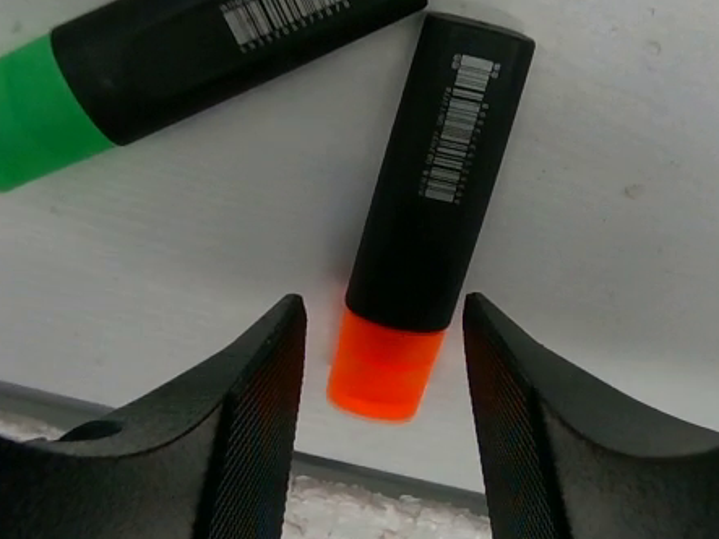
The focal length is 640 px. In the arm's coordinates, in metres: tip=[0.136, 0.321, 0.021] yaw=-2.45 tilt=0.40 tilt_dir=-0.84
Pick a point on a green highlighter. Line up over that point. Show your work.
Green highlighter: at (185, 46)
Where the gripper would land: (385, 288)
Error right in the picture ≈ -0.038 m
Error up in the picture ≈ 0.057 m
Picture right, in the arm's axes = (cos(yaw), sin(yaw)) = (cos(-2.45), sin(-2.45)) = (-0.770, -0.638)
Picture up, in the arm's axes = (-sin(yaw), cos(yaw)) = (0.638, -0.770)
Move = error right * picture right + error up * picture up = -0.038 * (-0.770, -0.638) + 0.057 * (0.638, -0.770) = (0.066, -0.020) m
Goal = tip + move = (0.136, 0.321) + (0.066, -0.020) = (0.202, 0.301) m
Length of the move = sqrt(0.066^2 + (-0.020)^2) = 0.069 m
Lined up to begin with (within 0.02 m)? 0.069 >= 0.02, so no
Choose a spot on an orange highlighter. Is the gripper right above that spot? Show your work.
Orange highlighter: at (437, 198)
Where the gripper would land: (385, 288)
Error right in the picture ≈ 0.011 m
Error up in the picture ≈ 0.023 m
Picture right, in the arm's axes = (cos(yaw), sin(yaw)) = (cos(-2.45), sin(-2.45)) = (-0.770, -0.638)
Picture up, in the arm's axes = (-sin(yaw), cos(yaw)) = (0.638, -0.770)
Move = error right * picture right + error up * picture up = 0.011 * (-0.770, -0.638) + 0.023 * (0.638, -0.770) = (0.006, -0.025) m
Goal = tip + move = (0.136, 0.321) + (0.006, -0.025) = (0.142, 0.296) m
Length of the move = sqrt(0.006^2 + (-0.025)^2) = 0.026 m
Lined up (within 0.02 m)? 0.026 >= 0.02, so no
